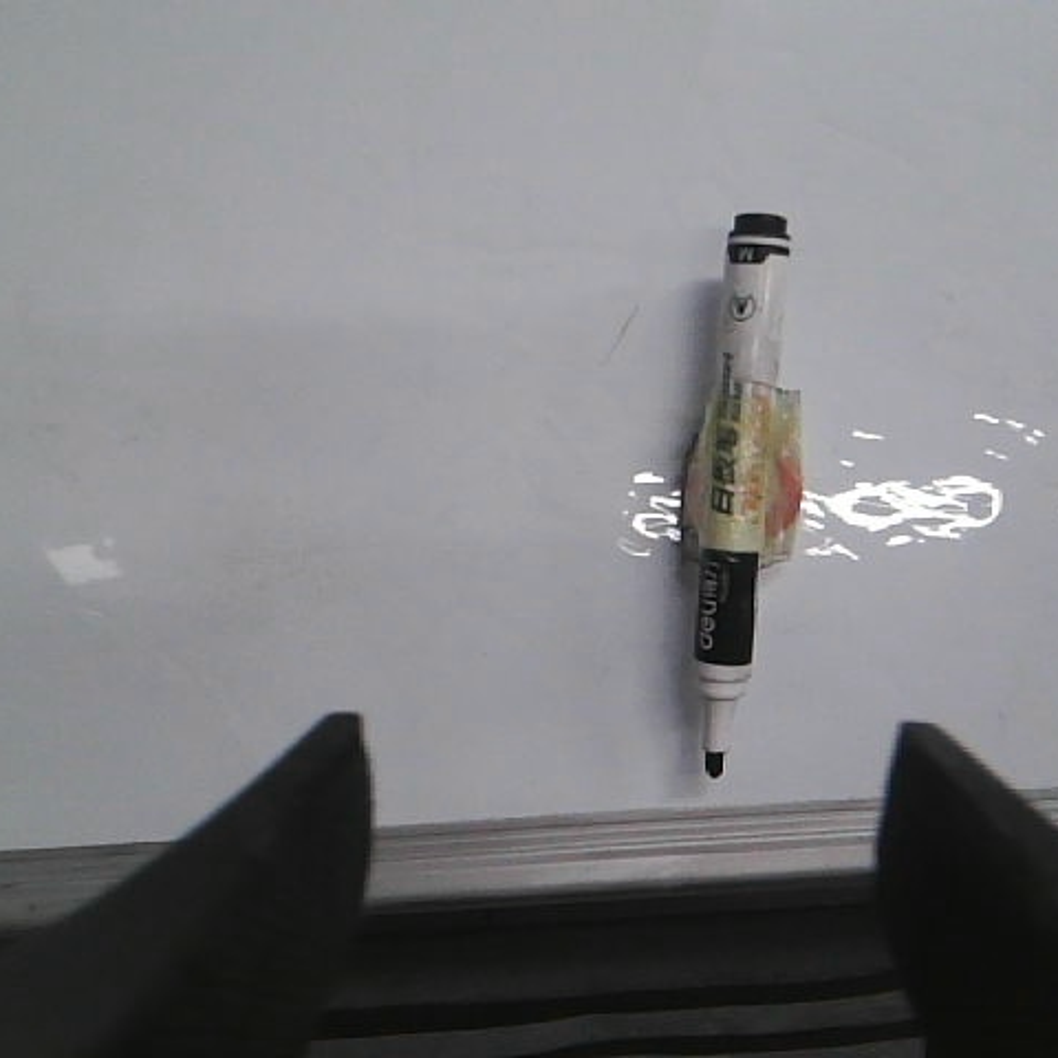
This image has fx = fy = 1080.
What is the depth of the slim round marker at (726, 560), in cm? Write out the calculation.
Actual size ≈ 13.5 cm
Endpoints: (709, 774), (756, 214)
Apparent size = sqrt((756 - 709)^2 + (774 - 214)^2) = 562 px
Distance from the camera = focal length * actual size / apparent size = 1080 * 13.5 / 562 = 25.9 cm
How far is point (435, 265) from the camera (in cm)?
27.7
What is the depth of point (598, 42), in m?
0.277
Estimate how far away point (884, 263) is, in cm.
28.3
